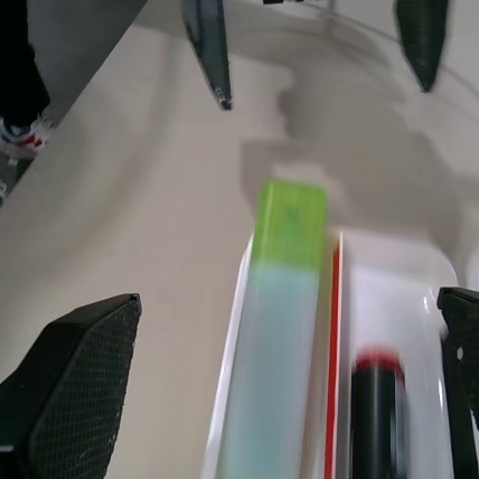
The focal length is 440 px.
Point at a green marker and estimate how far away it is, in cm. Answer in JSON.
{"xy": [260, 461], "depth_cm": 15.0}
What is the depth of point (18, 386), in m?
0.06
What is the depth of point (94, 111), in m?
0.25
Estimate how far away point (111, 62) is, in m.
0.27
